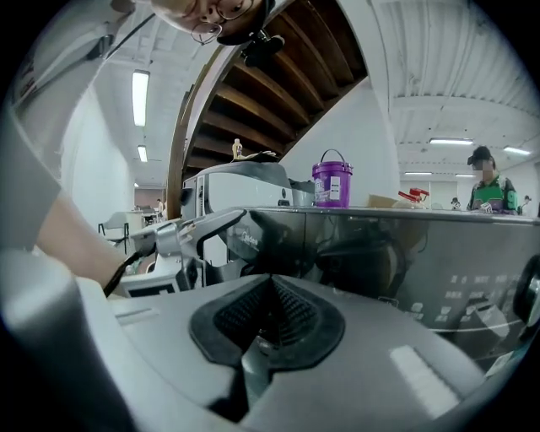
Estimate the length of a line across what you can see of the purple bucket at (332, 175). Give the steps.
Physical size ≈ 14.1 cm
Opposite edges: (313, 177), (350, 179)
Apparent size = √((350 − 313)² + (179 − 177)²) = 37 px
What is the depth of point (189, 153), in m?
1.101
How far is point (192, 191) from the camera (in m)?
0.625
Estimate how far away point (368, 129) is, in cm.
110.0
